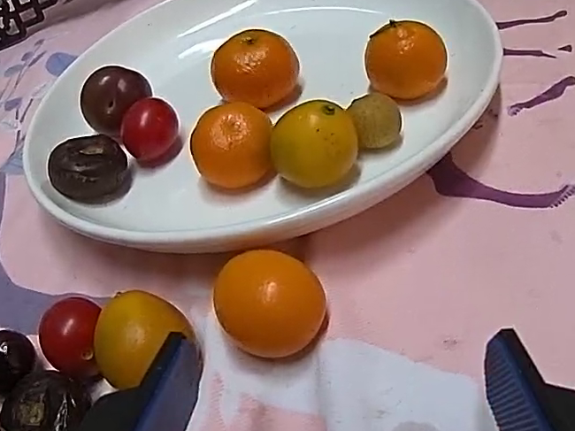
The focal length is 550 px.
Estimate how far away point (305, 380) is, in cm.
17.8
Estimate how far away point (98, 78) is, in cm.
26.6
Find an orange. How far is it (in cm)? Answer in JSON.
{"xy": [269, 303], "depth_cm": 17.1}
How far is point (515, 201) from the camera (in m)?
0.220
